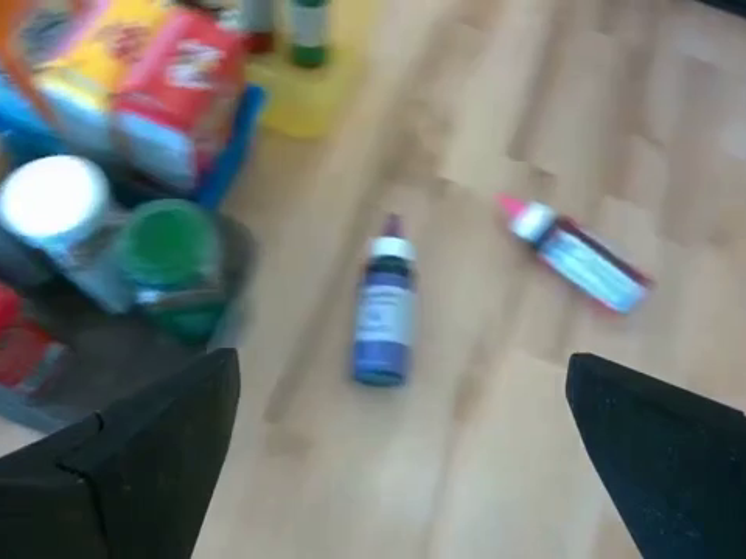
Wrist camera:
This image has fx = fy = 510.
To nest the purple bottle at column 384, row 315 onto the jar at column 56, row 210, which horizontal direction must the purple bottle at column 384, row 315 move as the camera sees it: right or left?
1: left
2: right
1
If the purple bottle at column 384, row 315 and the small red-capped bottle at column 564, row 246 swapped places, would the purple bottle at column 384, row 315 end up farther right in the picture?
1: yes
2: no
1
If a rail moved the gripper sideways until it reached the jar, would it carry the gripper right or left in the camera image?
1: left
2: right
1
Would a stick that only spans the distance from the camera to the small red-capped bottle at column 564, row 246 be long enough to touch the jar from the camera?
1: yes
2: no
1
